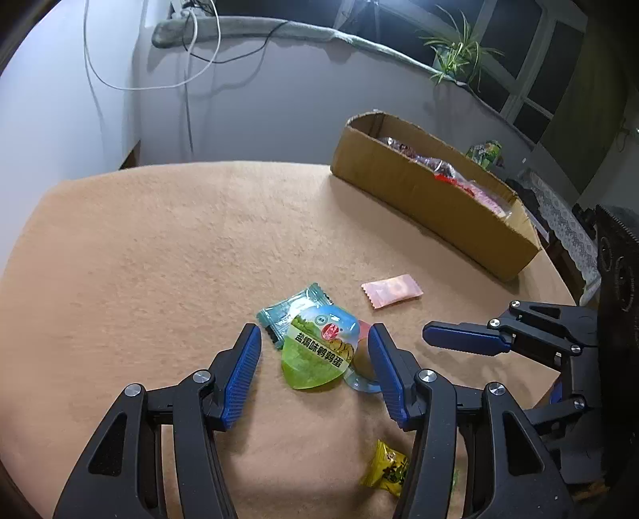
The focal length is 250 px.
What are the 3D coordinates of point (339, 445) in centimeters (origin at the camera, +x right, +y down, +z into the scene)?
(1.3, 9.7, 10.6)

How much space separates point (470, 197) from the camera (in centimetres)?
19.1

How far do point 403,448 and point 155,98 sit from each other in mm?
746

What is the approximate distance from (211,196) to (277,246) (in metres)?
0.079

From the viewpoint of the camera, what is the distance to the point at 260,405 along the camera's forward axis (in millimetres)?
112

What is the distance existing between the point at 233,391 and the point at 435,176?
0.224 metres

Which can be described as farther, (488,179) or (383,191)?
(488,179)

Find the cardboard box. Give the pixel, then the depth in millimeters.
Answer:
(431, 199), 219 millimeters

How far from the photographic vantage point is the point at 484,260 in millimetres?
228

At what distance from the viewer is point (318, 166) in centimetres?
27.0

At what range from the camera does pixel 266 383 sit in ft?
0.394

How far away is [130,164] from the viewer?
49.7 cm

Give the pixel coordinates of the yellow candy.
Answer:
[385,472]

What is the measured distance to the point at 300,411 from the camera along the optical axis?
0.115m

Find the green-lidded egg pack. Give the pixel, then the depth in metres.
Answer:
(317,351), 0.124 metres

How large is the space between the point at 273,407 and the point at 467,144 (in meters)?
1.023

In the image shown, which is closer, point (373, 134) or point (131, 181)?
point (131, 181)

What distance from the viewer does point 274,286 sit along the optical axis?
0.159 m

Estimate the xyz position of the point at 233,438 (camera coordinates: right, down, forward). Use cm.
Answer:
(-4.1, 8.8, 9.6)

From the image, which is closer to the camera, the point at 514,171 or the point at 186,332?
the point at 186,332
